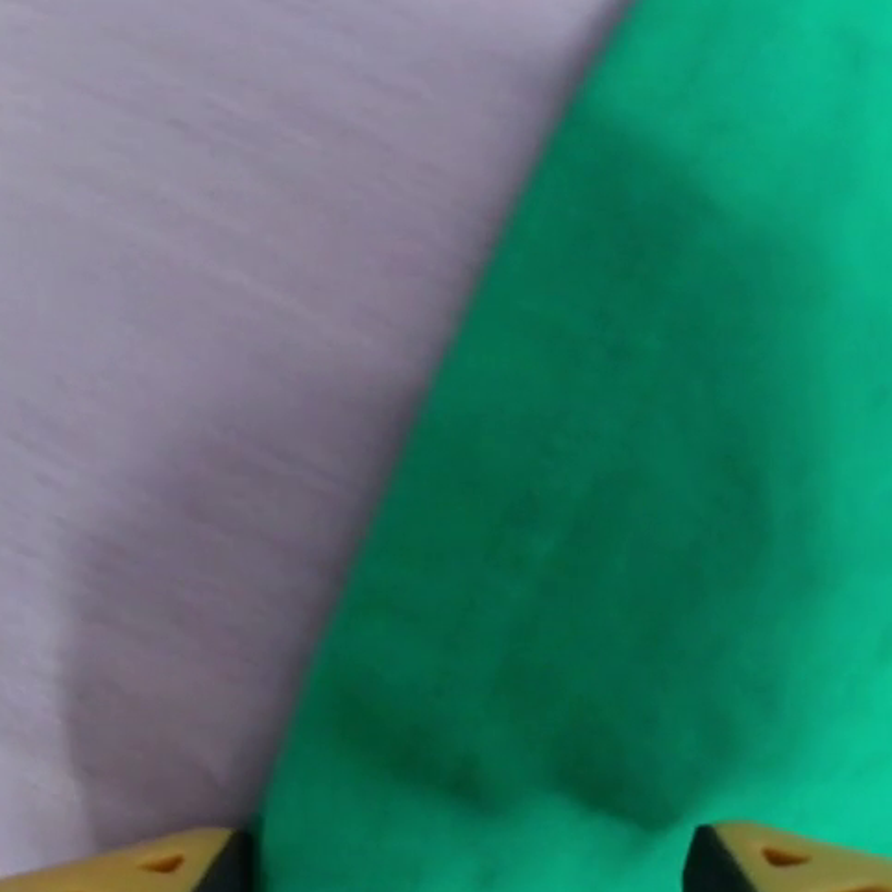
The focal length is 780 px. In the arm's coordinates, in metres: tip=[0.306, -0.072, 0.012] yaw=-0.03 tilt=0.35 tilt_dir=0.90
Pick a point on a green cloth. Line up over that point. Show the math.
Green cloth: at (791, 418)
Spot straight below the gripper: (451, 867)
Gap right in the picture: about 0.043 m
Gap up in the picture: about 0.058 m
Picture right, in the arm's axes = (cos(yaw), sin(yaw)) = (cos(-0.03), sin(-0.03)) = (1.000, -0.030)
Picture up, in the arm's axes = (-sin(yaw), cos(yaw)) = (0.030, 1.000)
Move = gap right * picture right + gap up * picture up = 0.043 * (1.000, -0.030) + 0.058 * (0.030, 1.000) = (0.045, 0.057) m
Target = tip + move = (0.306, -0.072) + (0.045, 0.057) = (0.351, -0.015) m
Length of the move = sqrt(0.045^2 + 0.057^2) = 0.073 m
Lined up already (within 0.02 m)? 0.073 >= 0.02, so no
